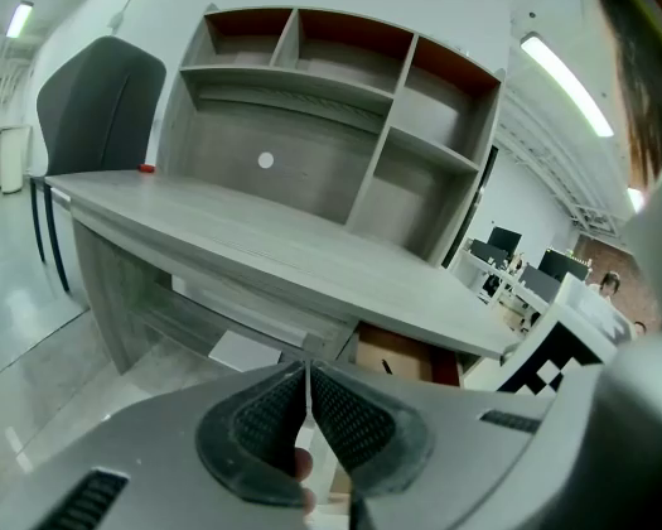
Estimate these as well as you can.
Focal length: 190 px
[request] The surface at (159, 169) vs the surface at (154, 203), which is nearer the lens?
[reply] the surface at (154, 203)
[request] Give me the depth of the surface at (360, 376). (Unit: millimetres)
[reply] roughly 79 millimeters
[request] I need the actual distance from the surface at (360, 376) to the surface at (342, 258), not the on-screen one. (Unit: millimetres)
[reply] roughly 192 millimeters
